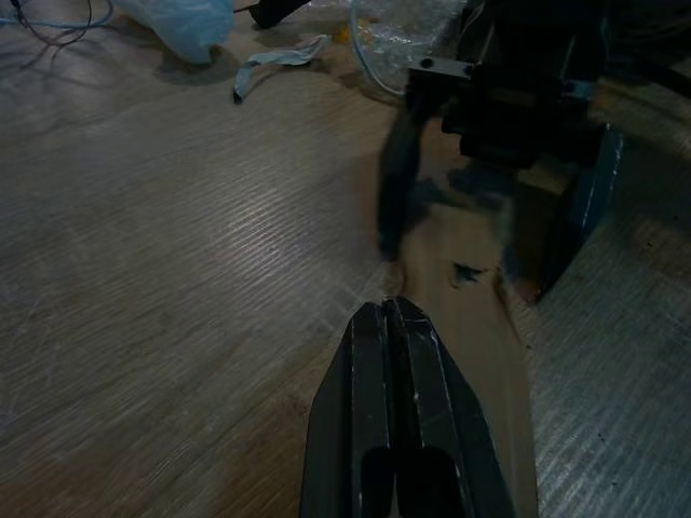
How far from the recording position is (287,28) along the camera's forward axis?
34.0cm

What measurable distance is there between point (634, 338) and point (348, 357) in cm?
13.1

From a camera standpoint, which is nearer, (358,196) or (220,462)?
(220,462)

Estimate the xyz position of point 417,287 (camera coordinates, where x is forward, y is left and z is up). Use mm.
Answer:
(160, -26, -11)

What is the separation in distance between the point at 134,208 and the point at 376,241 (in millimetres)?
106

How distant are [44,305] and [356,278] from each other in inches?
4.42

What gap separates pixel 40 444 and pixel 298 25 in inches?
12.77

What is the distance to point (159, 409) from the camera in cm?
13.4

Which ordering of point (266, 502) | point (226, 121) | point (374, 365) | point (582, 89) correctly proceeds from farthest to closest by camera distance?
1. point (226, 121)
2. point (582, 89)
3. point (266, 502)
4. point (374, 365)

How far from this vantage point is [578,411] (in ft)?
0.464

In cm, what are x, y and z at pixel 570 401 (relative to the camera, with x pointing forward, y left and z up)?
(14.3, -7.3, -4.7)

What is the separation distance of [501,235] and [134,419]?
158 millimetres

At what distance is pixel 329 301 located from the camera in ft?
0.542

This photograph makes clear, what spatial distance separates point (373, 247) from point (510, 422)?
8.3cm

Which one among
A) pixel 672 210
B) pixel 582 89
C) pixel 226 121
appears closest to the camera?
pixel 582 89

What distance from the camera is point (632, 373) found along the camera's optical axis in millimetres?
153

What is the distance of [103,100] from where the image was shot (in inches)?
10.10

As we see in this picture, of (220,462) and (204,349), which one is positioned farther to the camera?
(204,349)

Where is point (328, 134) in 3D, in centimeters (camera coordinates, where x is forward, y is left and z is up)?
(24.2, 0.9, 6.7)

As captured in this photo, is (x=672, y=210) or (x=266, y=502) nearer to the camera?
(x=266, y=502)

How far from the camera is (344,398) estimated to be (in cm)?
7.6

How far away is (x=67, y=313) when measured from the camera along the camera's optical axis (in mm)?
156

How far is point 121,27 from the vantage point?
1.072ft
